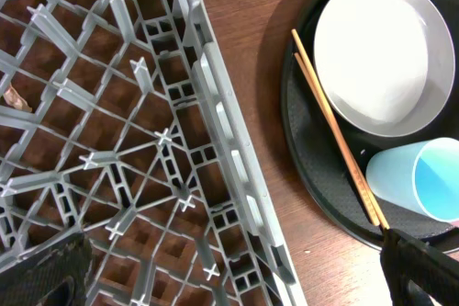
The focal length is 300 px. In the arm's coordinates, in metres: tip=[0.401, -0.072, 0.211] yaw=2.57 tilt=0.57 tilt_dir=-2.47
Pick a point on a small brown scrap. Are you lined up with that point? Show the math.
Small brown scrap: at (12, 96)
Spot straight below the gripper: (197, 191)
Error right in the picture ≈ -0.171 m
Error up in the picture ≈ 0.088 m
Picture right, in the arm's axes = (cos(yaw), sin(yaw)) = (cos(2.57), sin(2.57)) = (-0.841, 0.541)
Picture up, in the arm's axes = (-sin(yaw), cos(yaw)) = (-0.541, -0.841)
Move = error right × picture right + error up × picture up = -0.171 × (-0.841, 0.541) + 0.088 × (-0.541, -0.841) = (0.096, -0.167) m
Target = tip + move = (0.401, -0.072) + (0.096, -0.167) = (0.497, -0.239) m
Length of the move = √(0.096² + (-0.167)²) = 0.193 m
Lined up (within 0.02 m)? 0.193 ≥ 0.02, so no
